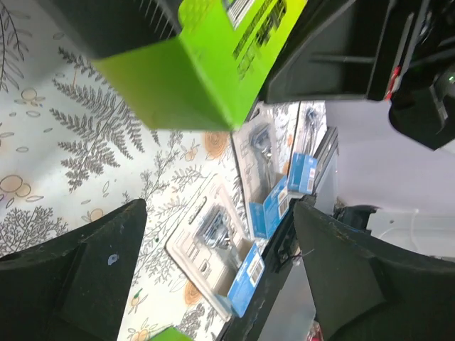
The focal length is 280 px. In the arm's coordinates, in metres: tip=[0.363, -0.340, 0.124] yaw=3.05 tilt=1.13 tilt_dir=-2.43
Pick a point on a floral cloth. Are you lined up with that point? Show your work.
Floral cloth: pixel (79, 156)
Where the gripper would land if lowered vertically: (106, 184)
Offset right in the picture ≈ -0.019 m
Offset up in the picture ≈ 0.022 m
Picture right, in the arm's axes = (cos(yaw), sin(yaw)) = (cos(3.05), sin(3.05)) = (-0.996, 0.091)
Picture up, in the arm's axes = (-sin(yaw), cos(yaw)) = (-0.091, -0.996)
Move = offset right * picture right + offset up * picture up = -0.019 * (-0.996, 0.091) + 0.022 * (-0.091, -0.996) = (0.017, -0.024) m
New position = tip + move = (0.363, -0.340) + (0.017, -0.024) = (0.380, -0.364) m
Distance to move = sqrt(0.017^2 + (-0.024)^2) = 0.029 m
Lined up (within 0.02 m)? 0.029 >= 0.02, so no
